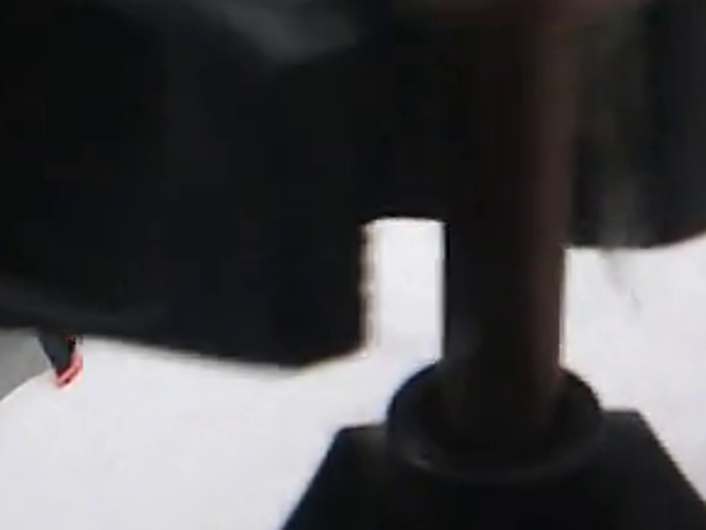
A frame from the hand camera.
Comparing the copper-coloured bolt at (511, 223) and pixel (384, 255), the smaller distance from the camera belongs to the copper-coloured bolt at (511, 223).
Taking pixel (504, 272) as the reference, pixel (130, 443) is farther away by 48.4 cm.
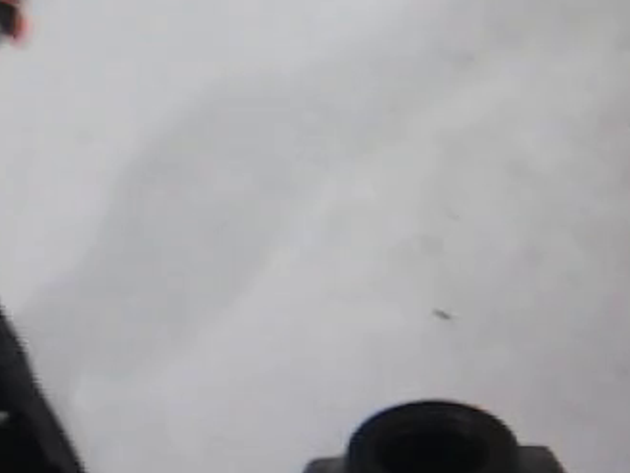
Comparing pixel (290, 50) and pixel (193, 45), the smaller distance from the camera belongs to pixel (290, 50).
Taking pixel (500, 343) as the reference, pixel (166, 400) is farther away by 11.7 cm.
